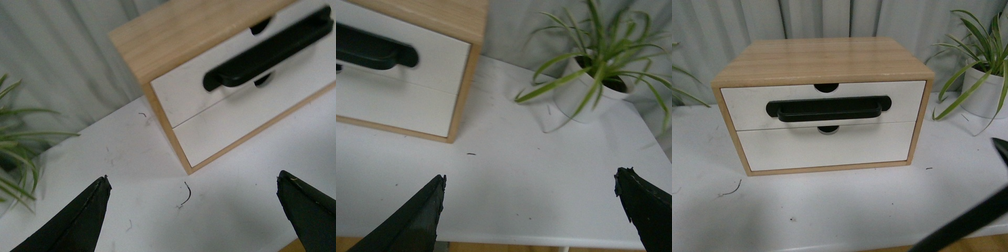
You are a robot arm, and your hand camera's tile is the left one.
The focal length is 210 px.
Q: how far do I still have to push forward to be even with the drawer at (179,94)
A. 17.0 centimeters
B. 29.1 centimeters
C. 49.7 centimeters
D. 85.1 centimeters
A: A
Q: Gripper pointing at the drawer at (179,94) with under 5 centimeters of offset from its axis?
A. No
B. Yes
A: B
